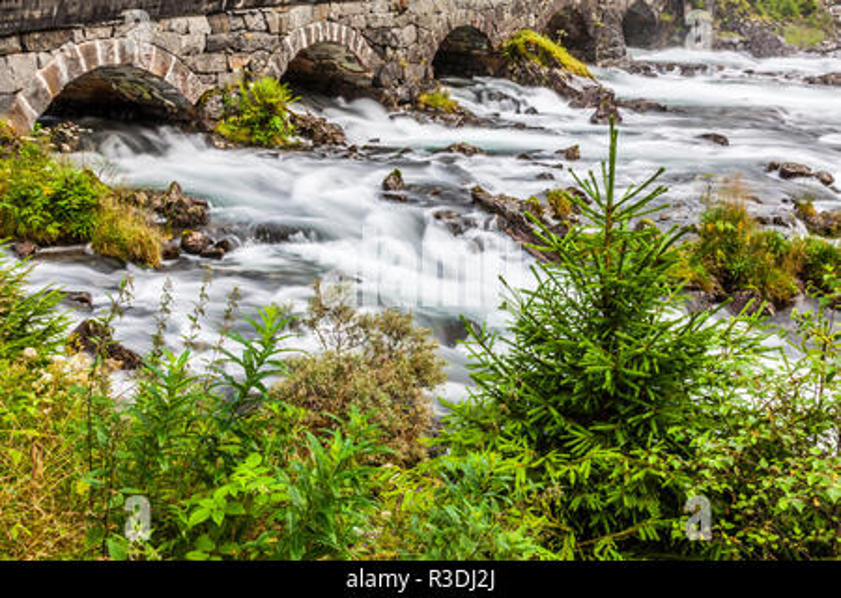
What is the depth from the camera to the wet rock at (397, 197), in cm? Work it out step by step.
Opposite edges: (381, 194), (409, 199)
Real size parallel to the image plane ≈ 35.5 cm
Apparent size = √((409 − 381)² + (199 − 194)²) = 28 px
Focal length ≈ 740 px
Depth = focal length × real size ÷ apparent size = 740 × 35.5 ÷ 28 = 938.2 cm
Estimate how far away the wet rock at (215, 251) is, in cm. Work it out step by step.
Opposite edges: (201, 251), (226, 253)
Real size parallel to the image plane ≈ 25.7 cm
Apparent size = √((226 − 201)² + (253 − 251)²) = 25 px
Depth = focal length × real size ÷ apparent size = 740 × 25.7 ÷ 25 = 760.7 cm
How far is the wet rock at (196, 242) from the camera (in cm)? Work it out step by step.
Opposite edges: (180, 242), (212, 242)
Real size parallel to the image plane ≈ 33.5 cm
Apparent size = 212 − 180 = 32 px
Depth = focal length × real size ÷ apparent size = 740 × 33.5 ÷ 32 = 774.7 cm
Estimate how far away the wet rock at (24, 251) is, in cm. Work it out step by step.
Opposite edges: (11, 248), (37, 248)
Real size parallel to the image plane ≈ 24.1 cm
Apparent size = 37 − 11 = 26 px
Depth = focal length × real size ÷ apparent size = 740 × 24.1 ÷ 26 = 685.9 cm
